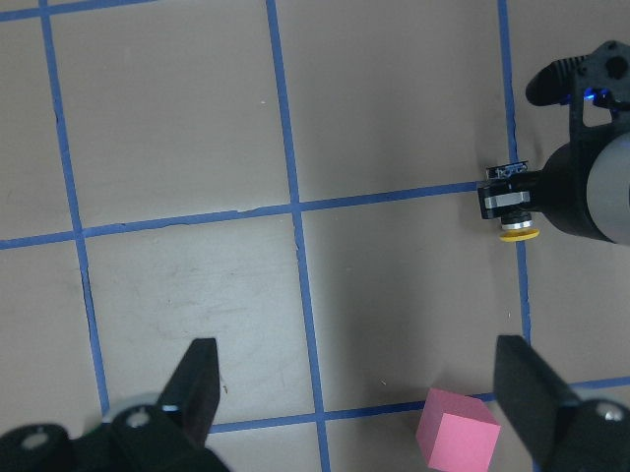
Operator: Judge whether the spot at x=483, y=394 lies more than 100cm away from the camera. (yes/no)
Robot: No.
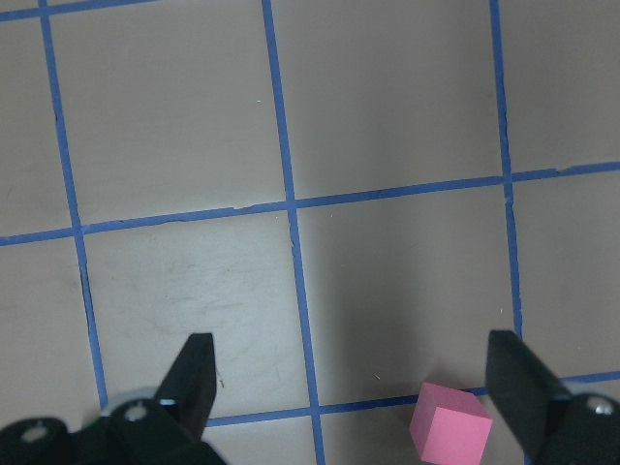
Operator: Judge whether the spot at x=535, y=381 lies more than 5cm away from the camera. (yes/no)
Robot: Yes.
